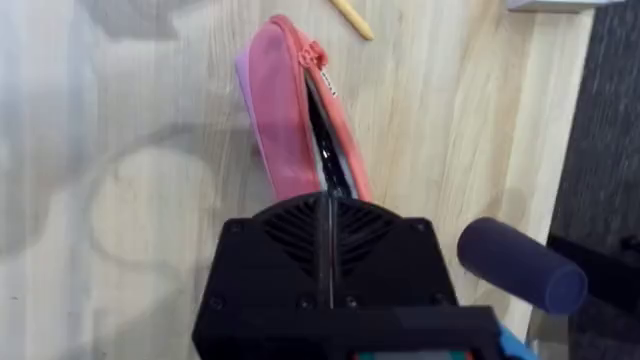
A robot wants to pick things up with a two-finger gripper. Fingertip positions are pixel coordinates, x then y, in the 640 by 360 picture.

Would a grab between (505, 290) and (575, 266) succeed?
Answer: Yes

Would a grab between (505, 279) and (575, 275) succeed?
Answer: Yes

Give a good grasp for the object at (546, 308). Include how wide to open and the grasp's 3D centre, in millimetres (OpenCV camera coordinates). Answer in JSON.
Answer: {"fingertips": [[516, 308], [554, 240]], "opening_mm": 81, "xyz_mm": [218, 103, 377]}

